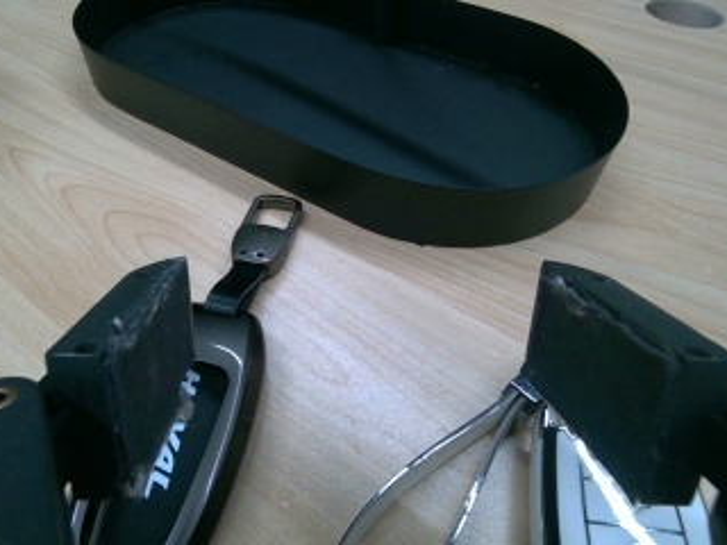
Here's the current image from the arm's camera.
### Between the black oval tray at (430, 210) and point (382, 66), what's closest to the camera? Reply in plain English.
Comparing how far the black oval tray at (430, 210) and point (382, 66) are from the camera, the nearer is the black oval tray at (430, 210).

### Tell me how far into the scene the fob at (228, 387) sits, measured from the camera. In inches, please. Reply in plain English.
Seen from the camera, the fob at (228, 387) lies at a depth of 5.2 in.

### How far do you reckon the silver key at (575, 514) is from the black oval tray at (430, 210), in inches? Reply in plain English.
The distance of the silver key at (575, 514) from the black oval tray at (430, 210) is about 4.2 in.

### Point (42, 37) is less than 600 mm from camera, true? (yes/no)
yes

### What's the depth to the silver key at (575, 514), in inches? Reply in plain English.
From the viewpoint of this photo, the silver key at (575, 514) is 4.8 in away.

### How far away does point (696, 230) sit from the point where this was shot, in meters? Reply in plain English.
Point (696, 230) lies at roughly 0.215 m from the camera.

